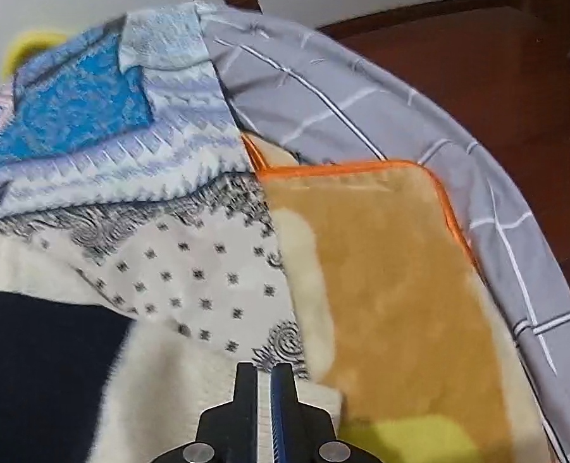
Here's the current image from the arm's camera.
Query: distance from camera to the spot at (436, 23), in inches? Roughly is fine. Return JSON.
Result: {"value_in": 58}
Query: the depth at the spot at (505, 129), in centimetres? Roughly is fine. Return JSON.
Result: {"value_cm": 98}
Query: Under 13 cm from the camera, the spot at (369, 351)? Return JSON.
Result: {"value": false}
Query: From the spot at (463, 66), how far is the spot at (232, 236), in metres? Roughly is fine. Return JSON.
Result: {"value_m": 1.33}
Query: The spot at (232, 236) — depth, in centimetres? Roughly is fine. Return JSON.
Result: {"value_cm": 25}
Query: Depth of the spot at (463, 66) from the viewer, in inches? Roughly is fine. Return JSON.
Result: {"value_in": 48}
